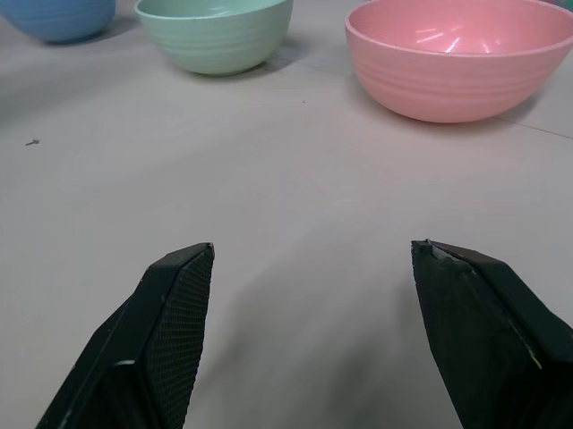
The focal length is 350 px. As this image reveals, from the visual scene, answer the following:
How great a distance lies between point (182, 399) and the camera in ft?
0.236

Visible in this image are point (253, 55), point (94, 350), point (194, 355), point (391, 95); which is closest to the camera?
point (94, 350)

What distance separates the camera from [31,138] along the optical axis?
26.2cm

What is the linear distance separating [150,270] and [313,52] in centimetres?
32.2

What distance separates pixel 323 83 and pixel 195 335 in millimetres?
257

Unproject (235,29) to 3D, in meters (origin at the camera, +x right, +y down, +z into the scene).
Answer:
(-0.034, -0.134, 0.253)

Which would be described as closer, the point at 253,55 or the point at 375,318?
the point at 375,318

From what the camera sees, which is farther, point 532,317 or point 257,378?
point 257,378

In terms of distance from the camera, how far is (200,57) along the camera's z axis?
27.0 centimetres

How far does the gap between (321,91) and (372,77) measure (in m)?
0.074

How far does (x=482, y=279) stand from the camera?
7.0cm

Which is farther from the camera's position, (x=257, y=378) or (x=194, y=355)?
(x=257, y=378)

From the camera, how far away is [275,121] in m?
0.251

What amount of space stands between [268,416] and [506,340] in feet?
0.253

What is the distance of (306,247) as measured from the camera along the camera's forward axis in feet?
0.519

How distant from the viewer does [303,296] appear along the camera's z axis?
5.47 inches

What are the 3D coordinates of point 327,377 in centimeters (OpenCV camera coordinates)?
(1.5, 5.5, 11.7)

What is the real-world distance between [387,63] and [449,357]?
168 mm

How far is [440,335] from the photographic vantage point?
82mm

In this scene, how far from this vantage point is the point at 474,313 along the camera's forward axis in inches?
2.72

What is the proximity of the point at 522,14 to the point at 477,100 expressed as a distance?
9.6 cm

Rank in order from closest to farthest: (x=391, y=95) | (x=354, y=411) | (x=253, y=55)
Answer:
(x=354, y=411)
(x=391, y=95)
(x=253, y=55)

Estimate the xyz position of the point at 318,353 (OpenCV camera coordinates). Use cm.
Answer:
(1.3, 4.9, 12.3)
